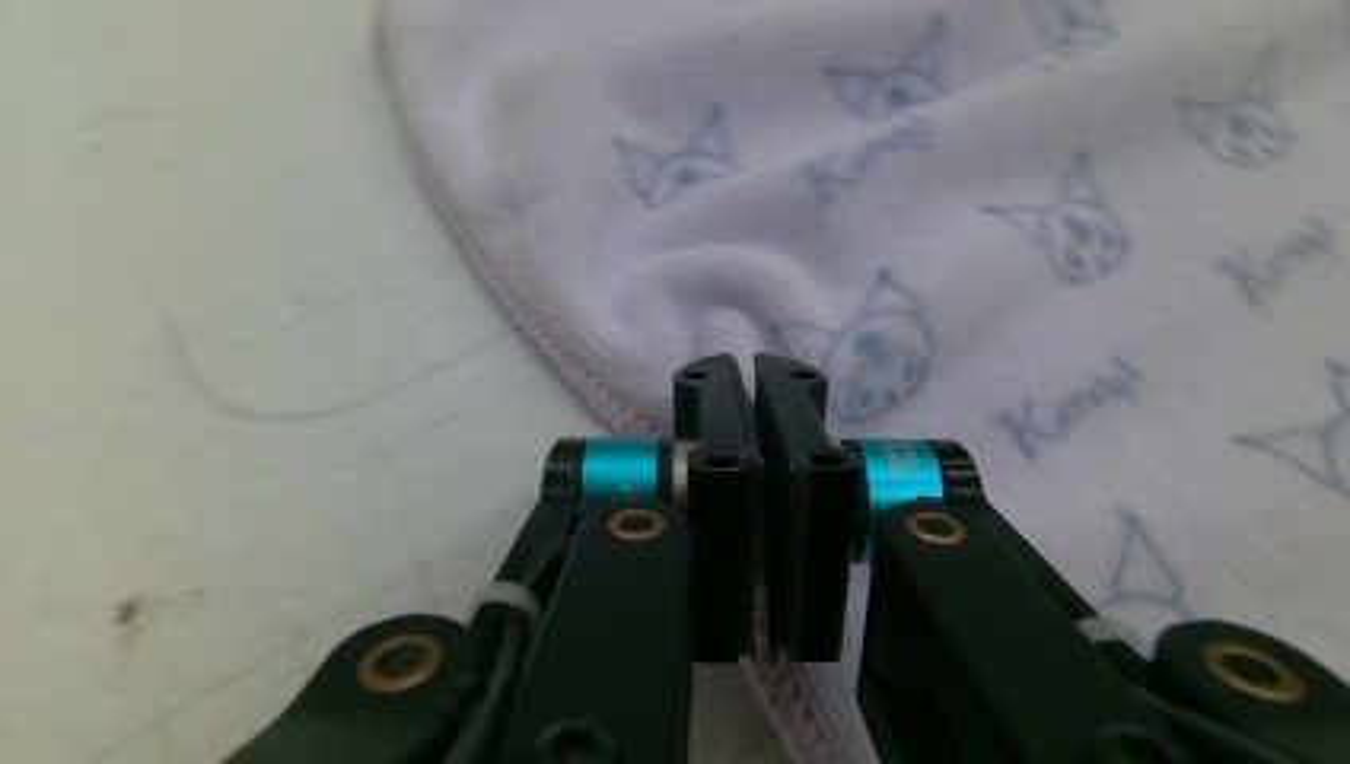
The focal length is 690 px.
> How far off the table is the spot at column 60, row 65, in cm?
0.0 centimetres
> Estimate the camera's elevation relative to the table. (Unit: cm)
10.8 centimetres
